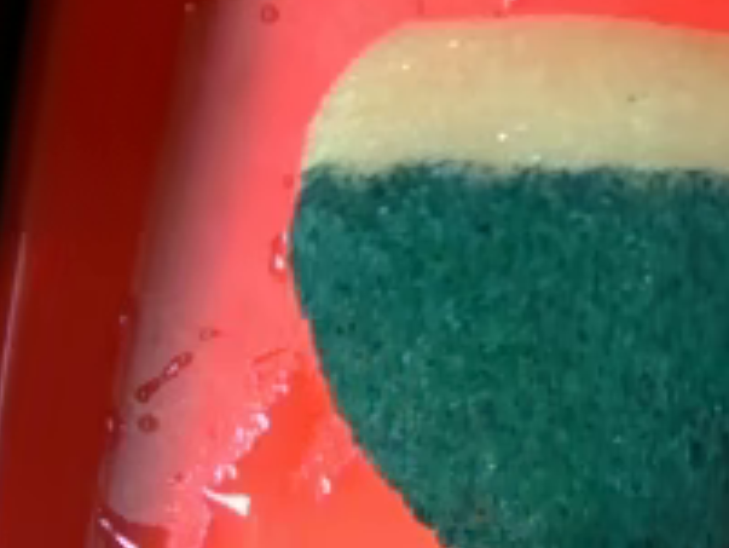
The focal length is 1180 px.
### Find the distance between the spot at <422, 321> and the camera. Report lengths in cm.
Roughly 9.1 centimetres.

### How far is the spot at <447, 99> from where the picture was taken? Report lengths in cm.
Roughly 9.4 centimetres.

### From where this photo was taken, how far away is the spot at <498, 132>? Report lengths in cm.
Roughly 9.1 centimetres.

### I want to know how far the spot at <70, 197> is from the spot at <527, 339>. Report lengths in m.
Roughly 0.088 metres.

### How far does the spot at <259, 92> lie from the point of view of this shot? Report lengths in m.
Roughly 0.164 metres.

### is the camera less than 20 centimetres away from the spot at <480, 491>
Yes.

